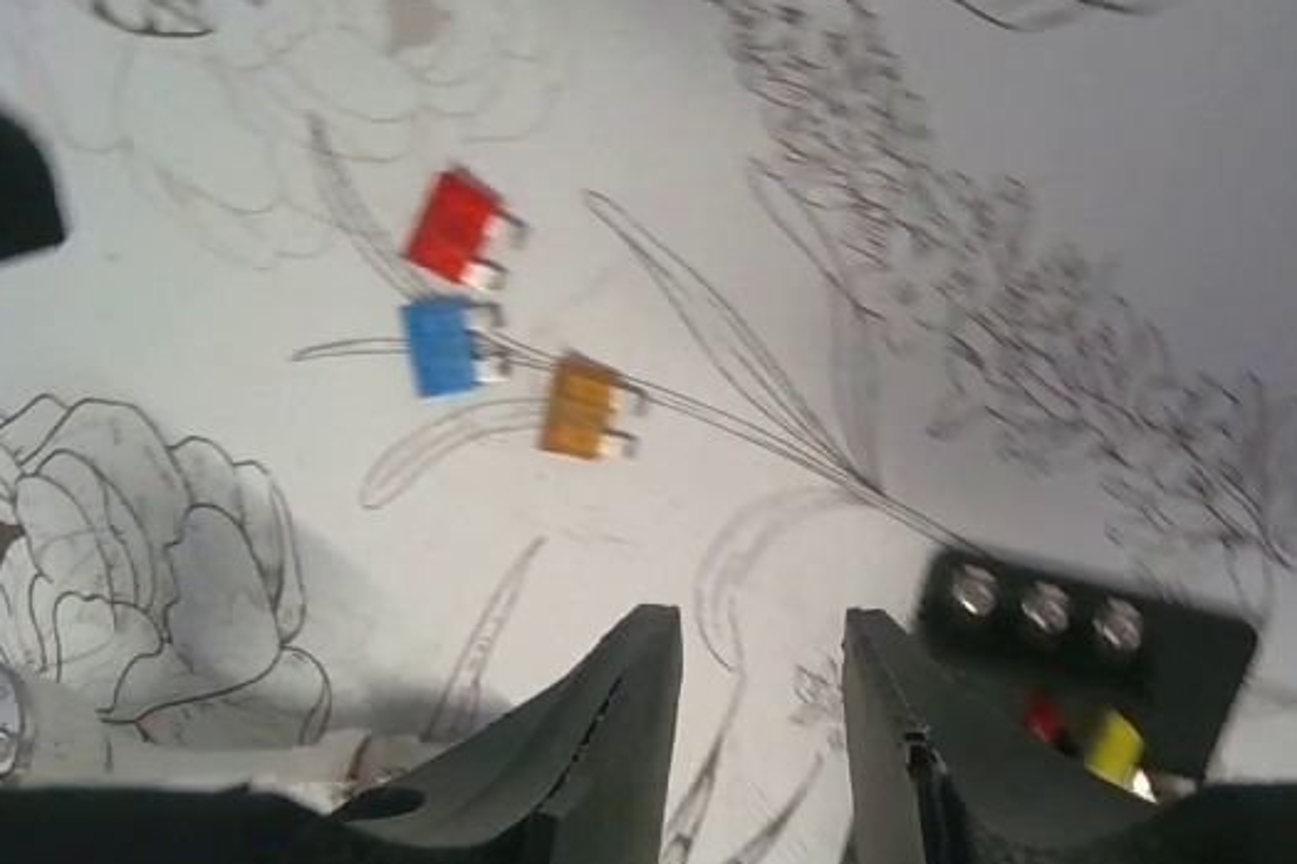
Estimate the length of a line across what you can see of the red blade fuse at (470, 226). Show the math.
True size: about 2.0 cm
Edge pixels: (445, 279), (490, 188)
Apparent size = sqrt((490 - 445)^2 + (279 - 188)^2) = 102 px
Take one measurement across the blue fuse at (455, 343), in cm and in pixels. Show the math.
True size: about 1.8 cm
Edge pixels: (447, 299), (465, 389)
Apparent size = sqrt((465 - 447)^2 + (389 - 299)^2) = 92 px
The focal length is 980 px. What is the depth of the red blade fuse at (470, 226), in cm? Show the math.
Distance = focal length * true size / apparent size = 980 * 2.0 / 102 = 19.2 cm
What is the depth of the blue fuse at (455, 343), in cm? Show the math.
Distance = focal length * true size / apparent size = 980 * 1.8 / 92 = 19.2 cm
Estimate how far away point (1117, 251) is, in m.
0.184
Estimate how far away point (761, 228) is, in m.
0.188
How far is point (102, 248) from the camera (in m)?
0.200
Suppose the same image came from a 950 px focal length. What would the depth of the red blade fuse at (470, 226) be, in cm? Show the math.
Distance = focal length * true size / apparent size = 950 * 2.0 / 102 = 18.6 cm
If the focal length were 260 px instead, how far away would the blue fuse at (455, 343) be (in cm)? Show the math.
Distance = focal length * true size / apparent size = 260 * 1.8 / 92 = 5.1 cm
